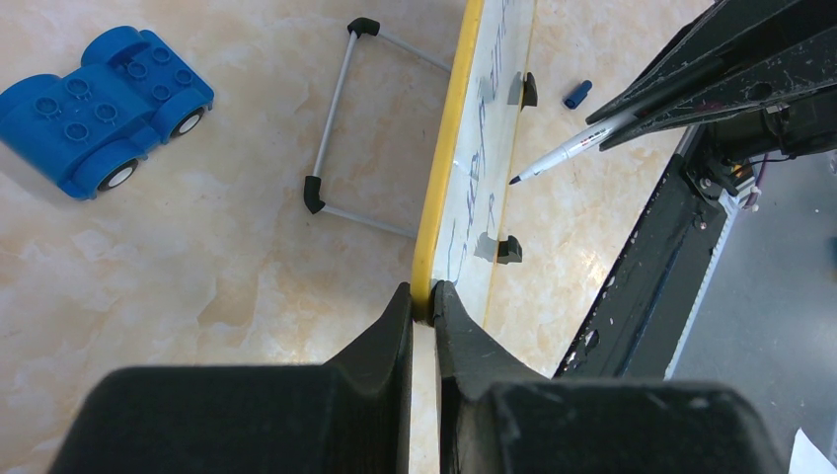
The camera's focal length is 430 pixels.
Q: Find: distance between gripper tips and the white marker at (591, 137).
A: 14.9 centimeters
